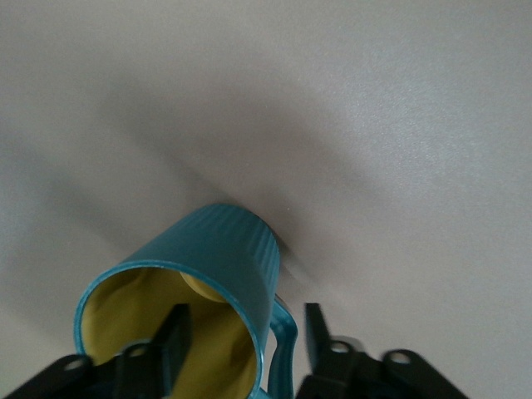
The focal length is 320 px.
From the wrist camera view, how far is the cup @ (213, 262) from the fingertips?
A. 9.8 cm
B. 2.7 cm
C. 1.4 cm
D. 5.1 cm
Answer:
D.
